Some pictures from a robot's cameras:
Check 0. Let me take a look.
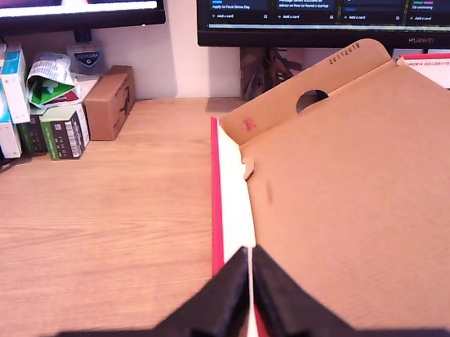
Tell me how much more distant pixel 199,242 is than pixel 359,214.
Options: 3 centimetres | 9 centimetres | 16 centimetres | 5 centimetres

5 centimetres

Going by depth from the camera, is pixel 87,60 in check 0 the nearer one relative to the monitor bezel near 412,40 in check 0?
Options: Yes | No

No

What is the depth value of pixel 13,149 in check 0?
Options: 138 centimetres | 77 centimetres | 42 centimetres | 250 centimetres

42 centimetres

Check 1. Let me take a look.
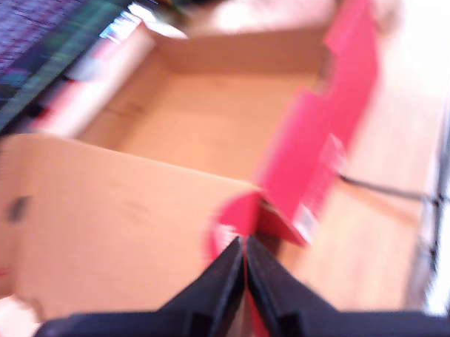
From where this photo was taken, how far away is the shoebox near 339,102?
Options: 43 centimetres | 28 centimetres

28 centimetres

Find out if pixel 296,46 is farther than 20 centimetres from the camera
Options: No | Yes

Yes

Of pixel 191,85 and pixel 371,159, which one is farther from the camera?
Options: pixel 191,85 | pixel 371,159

pixel 191,85

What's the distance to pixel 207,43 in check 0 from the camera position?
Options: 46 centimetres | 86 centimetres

46 centimetres

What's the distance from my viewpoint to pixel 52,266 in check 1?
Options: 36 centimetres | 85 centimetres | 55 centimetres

36 centimetres

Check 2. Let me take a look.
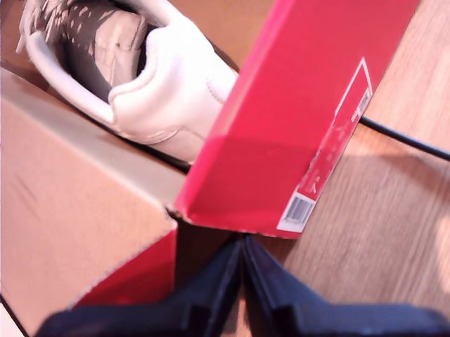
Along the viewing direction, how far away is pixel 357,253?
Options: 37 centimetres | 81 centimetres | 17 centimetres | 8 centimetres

17 centimetres

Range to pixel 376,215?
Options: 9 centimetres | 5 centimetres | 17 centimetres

17 centimetres

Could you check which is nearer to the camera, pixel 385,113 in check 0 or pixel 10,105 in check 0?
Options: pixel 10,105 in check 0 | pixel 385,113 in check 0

pixel 385,113 in check 0

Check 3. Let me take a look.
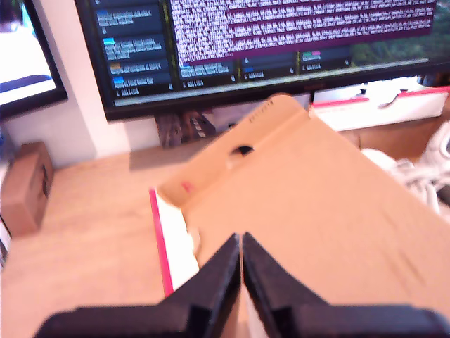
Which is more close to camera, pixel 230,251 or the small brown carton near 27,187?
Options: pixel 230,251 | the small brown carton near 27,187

pixel 230,251

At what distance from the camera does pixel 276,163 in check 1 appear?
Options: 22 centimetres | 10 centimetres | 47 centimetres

22 centimetres

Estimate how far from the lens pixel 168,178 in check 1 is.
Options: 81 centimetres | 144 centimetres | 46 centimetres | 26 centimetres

26 centimetres

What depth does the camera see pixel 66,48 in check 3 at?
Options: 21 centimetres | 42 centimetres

42 centimetres

